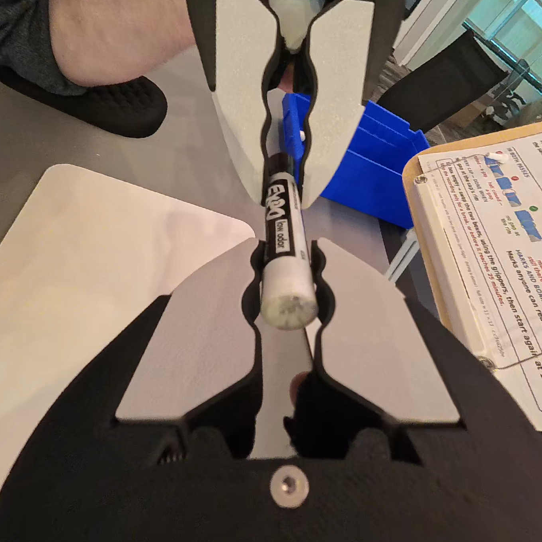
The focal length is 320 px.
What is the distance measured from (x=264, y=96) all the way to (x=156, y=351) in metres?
0.126

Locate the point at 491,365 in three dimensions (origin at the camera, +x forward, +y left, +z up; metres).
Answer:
(0.203, -0.145, -0.062)

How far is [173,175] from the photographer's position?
1.344 feet

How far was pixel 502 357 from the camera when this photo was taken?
21.5 cm

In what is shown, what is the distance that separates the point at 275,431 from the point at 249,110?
10.76 inches

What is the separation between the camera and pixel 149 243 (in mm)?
344

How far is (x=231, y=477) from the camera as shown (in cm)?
5.2

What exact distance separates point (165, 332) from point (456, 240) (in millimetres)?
278

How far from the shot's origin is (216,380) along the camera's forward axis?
72 millimetres

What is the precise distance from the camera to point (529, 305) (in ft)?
0.756

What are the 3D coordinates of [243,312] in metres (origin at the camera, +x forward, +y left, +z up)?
(0.091, 0.008, -0.011)

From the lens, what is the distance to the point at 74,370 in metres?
0.258

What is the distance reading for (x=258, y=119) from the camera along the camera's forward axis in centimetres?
14.7

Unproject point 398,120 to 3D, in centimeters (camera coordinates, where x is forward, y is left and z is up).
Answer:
(62.3, -25.7, 30.3)

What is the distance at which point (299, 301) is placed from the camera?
9.8 cm

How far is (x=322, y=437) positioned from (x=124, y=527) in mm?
296
